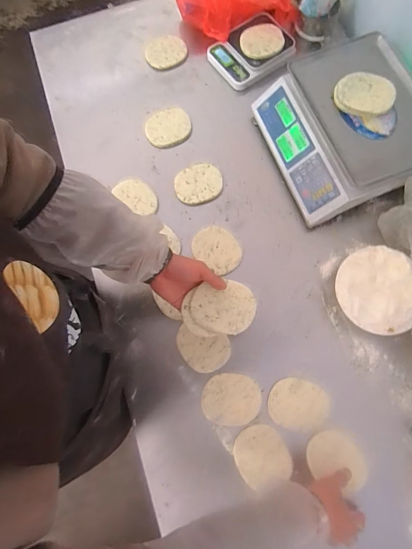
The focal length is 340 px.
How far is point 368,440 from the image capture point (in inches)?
25.91

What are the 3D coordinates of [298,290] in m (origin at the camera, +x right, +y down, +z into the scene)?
(0.200, 0.035, 0.720)

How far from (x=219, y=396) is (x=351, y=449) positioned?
0.255 meters

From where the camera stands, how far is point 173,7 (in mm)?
933

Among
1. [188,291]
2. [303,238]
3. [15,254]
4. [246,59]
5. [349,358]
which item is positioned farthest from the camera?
[246,59]

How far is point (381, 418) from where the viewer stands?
2.141ft

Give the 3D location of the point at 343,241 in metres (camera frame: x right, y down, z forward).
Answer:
(0.304, -0.072, 0.733)

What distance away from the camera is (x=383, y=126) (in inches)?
26.42

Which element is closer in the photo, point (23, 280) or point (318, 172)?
point (23, 280)

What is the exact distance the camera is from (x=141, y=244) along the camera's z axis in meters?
0.518

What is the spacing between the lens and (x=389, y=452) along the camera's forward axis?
2.106 feet

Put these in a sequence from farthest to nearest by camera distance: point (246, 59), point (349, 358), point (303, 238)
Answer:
point (246, 59) → point (303, 238) → point (349, 358)

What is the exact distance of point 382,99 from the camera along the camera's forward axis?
66.7 centimetres

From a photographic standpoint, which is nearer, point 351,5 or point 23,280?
point 23,280

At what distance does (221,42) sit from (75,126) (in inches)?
16.98

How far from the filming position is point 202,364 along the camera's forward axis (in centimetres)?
68.8

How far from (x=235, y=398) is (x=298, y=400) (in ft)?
0.400

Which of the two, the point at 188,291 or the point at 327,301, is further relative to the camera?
the point at 327,301

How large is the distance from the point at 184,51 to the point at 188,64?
49 mm

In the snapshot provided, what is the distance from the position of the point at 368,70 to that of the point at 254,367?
684 millimetres

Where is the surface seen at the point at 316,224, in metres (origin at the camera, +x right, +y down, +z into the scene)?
(0.241, -0.108, 0.720)

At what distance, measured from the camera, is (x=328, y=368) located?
68.5 centimetres

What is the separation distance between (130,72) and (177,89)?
0.146 meters
